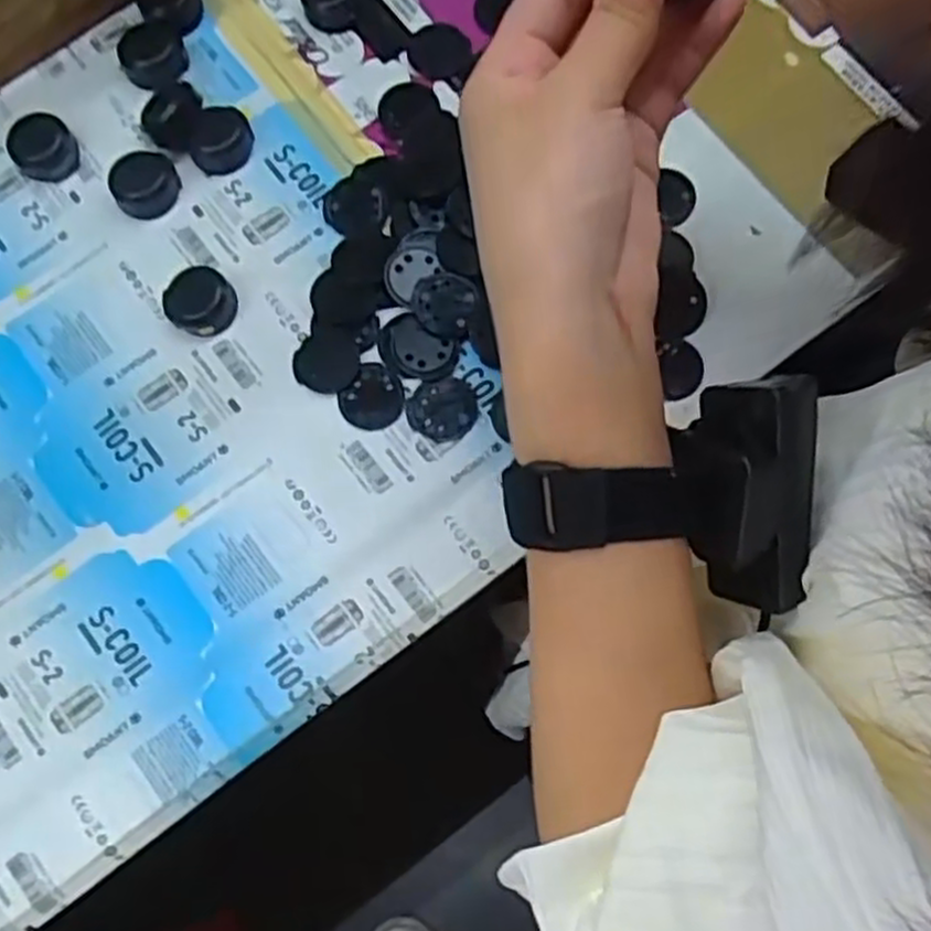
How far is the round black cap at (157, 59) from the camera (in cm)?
39.9
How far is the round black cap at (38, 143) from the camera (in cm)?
39.2
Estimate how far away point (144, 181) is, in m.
0.380
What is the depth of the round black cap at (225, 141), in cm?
39.1
